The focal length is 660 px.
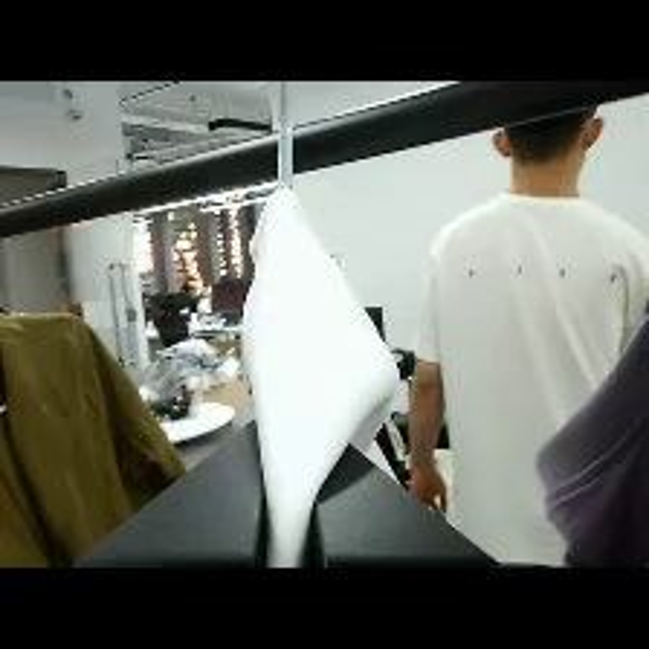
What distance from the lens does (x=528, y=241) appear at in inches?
38.21

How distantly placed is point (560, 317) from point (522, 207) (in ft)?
0.569

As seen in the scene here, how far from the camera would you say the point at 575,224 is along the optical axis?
3.137 feet

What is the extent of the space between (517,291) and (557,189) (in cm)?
16.3

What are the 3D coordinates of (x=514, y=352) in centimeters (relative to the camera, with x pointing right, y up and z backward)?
(34.9, 1.0, -99.7)

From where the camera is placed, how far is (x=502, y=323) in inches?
39.42

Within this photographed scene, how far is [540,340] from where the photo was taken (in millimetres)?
971

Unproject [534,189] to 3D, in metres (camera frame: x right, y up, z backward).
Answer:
(0.376, 0.252, -0.990)

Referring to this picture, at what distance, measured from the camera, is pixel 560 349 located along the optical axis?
3.150 ft

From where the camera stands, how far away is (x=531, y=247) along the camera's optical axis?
968 millimetres

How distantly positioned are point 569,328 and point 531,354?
0.209 ft

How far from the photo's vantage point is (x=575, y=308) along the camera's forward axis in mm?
945

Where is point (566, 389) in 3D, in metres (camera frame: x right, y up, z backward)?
(0.414, -0.045, -0.967)

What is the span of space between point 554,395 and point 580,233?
9.30 inches

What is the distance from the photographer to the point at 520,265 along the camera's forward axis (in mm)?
976

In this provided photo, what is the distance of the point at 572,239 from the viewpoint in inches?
37.46

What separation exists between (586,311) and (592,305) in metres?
0.011

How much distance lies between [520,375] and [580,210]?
0.834 feet
